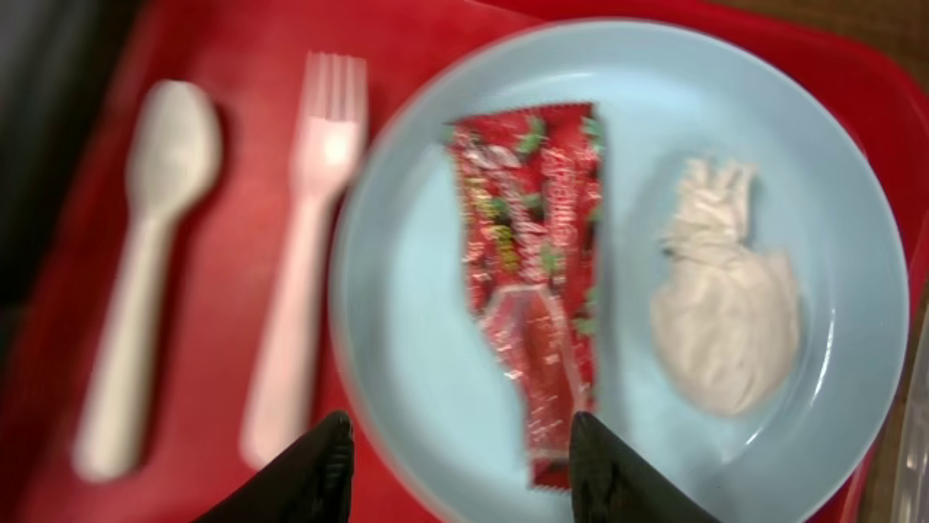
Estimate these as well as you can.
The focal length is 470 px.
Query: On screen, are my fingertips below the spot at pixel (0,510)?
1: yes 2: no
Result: 2: no
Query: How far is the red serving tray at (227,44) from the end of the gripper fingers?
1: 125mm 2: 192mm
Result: 2: 192mm
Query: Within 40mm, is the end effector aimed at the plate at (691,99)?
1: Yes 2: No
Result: 2: No
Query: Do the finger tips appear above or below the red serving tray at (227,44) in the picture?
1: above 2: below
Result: 2: below
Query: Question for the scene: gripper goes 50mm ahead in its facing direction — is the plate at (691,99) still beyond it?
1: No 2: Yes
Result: 2: Yes
